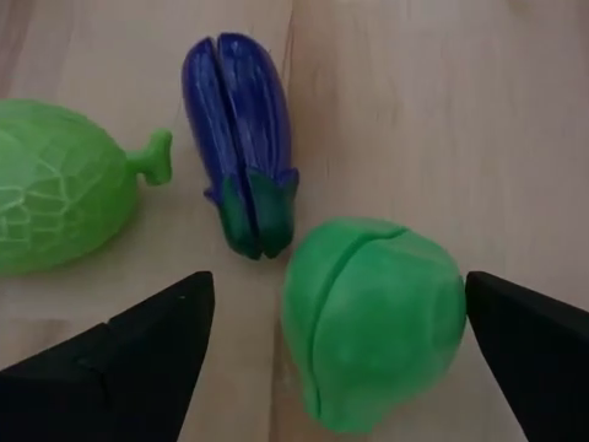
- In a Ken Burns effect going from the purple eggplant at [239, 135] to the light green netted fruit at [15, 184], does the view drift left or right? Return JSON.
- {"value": "left"}
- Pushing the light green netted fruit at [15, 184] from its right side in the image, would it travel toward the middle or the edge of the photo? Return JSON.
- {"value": "the edge"}
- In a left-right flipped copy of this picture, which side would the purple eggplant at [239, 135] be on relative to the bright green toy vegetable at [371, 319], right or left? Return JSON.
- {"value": "right"}
